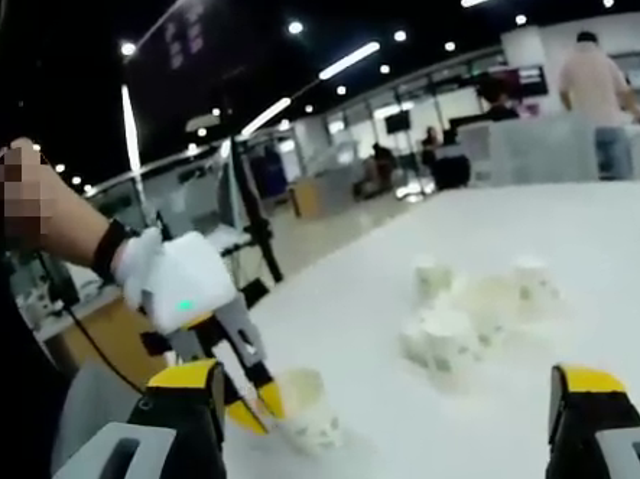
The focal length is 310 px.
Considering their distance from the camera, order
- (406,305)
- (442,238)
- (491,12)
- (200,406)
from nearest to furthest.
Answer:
(200,406) → (406,305) → (442,238) → (491,12)

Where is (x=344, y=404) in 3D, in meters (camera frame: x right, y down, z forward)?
(0.021, 0.198, 0.330)

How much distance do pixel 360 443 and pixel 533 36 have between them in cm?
567.1

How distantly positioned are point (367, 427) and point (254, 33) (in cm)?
76.4

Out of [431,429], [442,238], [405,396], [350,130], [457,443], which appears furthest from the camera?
[350,130]

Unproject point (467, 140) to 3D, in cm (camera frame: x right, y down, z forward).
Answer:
(110.6, -77.1, 207.3)

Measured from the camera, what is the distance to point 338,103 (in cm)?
531.8

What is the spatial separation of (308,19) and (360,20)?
0.771 m

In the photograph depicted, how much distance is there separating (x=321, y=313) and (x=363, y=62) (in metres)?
5.697

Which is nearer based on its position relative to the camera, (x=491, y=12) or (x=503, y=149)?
(x=503, y=149)

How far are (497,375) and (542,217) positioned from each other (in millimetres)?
548

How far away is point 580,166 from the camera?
30.07 inches

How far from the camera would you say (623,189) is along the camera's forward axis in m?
0.566

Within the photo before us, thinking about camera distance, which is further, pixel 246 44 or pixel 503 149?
pixel 503 149

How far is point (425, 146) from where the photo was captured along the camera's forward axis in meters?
4.955

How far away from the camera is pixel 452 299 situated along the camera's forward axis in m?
0.351

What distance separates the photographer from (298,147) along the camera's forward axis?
5.541 meters

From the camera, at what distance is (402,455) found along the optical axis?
0.765ft

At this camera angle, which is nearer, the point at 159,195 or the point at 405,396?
the point at 405,396

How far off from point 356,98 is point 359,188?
1.711 meters

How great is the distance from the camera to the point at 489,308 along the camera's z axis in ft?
0.934

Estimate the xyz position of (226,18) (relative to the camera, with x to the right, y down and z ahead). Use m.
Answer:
(-0.263, -0.529, 0.585)

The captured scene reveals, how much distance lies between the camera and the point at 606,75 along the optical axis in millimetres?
1233
